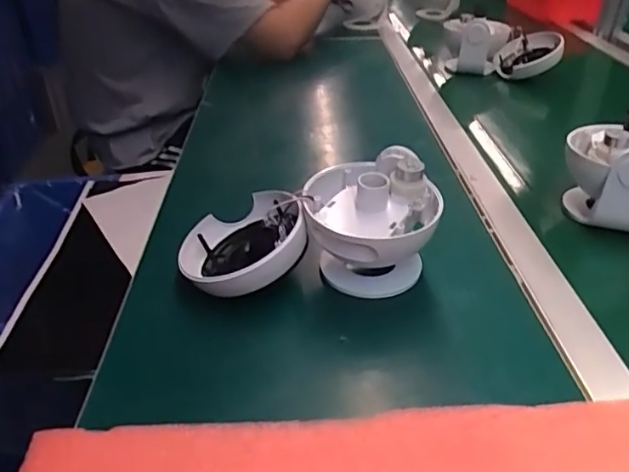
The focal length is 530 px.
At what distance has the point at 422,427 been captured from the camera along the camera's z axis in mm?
336

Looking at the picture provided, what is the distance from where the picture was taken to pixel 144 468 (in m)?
0.32

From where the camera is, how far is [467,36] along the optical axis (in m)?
0.89

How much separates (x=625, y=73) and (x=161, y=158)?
98.8cm

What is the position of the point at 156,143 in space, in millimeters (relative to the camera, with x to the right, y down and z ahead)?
(-336, -197, 1139)

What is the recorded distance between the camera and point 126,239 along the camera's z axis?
880 millimetres

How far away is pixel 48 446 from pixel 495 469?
0.27 metres

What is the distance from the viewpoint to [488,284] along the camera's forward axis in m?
0.49

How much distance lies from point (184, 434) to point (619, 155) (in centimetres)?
44.0

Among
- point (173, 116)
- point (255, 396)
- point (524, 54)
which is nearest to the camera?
point (255, 396)

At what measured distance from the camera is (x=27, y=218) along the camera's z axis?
95.8 centimetres

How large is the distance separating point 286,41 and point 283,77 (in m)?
0.15

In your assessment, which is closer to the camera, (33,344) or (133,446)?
(133,446)

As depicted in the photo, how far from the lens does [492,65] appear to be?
3.041 feet

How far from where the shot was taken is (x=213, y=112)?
875 mm

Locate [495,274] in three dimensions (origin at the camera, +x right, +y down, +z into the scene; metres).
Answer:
(0.166, 0.035, 0.489)

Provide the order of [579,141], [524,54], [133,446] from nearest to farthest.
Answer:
[133,446]
[579,141]
[524,54]

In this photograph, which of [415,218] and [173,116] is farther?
[173,116]

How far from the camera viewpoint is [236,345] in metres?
0.44

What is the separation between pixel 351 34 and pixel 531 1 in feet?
1.49

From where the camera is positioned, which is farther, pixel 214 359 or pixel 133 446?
pixel 214 359

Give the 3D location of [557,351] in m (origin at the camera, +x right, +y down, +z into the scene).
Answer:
(0.210, 0.100, 0.462)

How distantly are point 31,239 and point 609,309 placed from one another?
0.87 metres
